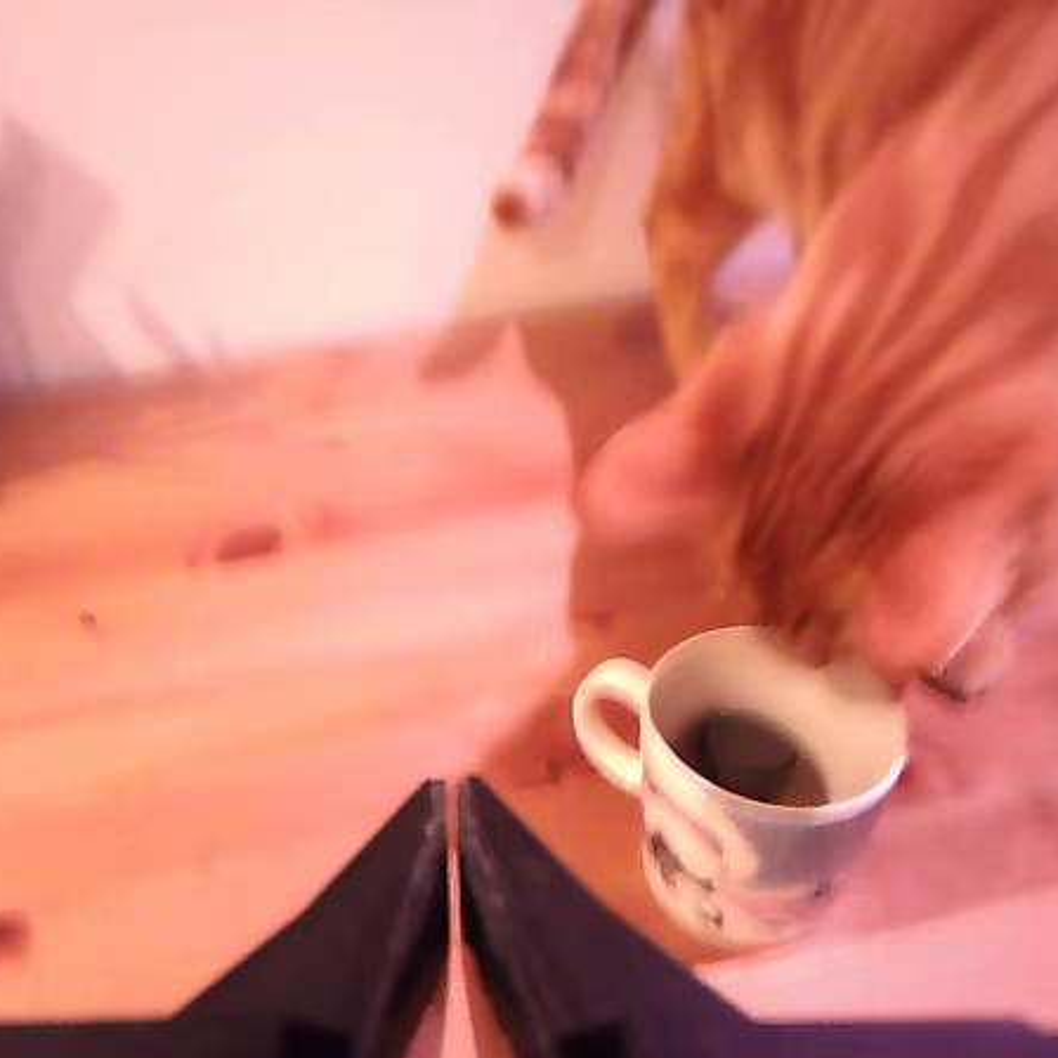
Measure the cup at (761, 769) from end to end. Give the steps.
True span ≈ 9.9 cm
Edge pixels: (697, 637), (828, 904)
Span in pixels = √((828 - 697)² + (904 - 637)²) = 297 px
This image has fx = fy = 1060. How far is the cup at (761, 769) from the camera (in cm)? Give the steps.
Depth = focal length · true span / span in pixels = 1060 · 9.9 / 297 = 35.3 cm
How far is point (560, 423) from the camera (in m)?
0.658
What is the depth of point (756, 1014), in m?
0.359
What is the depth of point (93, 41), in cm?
60.7
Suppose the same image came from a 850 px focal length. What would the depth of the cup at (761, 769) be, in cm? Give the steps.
Depth = focal length · true span / span in pixels = 850 · 9.9 / 297 = 28.3 cm
